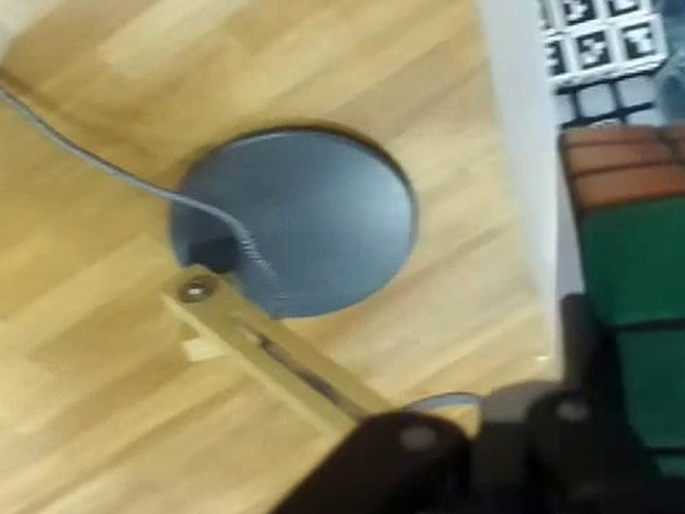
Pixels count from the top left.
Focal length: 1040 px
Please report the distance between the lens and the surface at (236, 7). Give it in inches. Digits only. 22.4
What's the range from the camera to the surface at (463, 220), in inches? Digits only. 26.7
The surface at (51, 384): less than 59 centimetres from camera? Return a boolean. false
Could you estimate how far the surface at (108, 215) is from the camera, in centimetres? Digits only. 65.5
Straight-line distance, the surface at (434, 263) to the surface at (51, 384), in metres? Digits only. 0.267
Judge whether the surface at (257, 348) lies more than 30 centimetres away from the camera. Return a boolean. true
